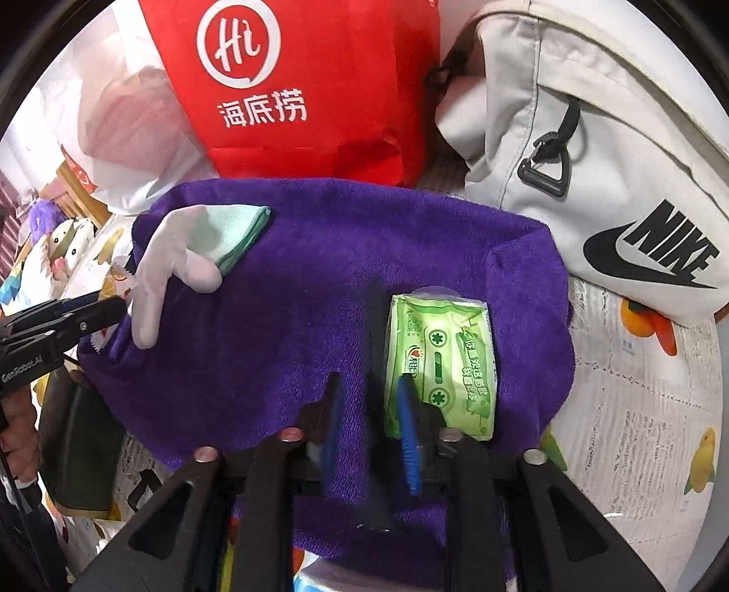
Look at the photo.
Input: How distant is the surface at (402,69) from the surface at (562,406)?
Output: It comes to 22.9 cm.
Input: I'd like the distance from the camera to the surface at (333,71).
Output: It's about 12.6 cm away.
Input: Could you figure out which of the surface at (562,406) and the surface at (320,134) is farther away?
Output: The surface at (320,134), it's more distant.
Input: What is the distance between the camera and the surface at (402,69)?
Output: Estimated at 12.4 cm.
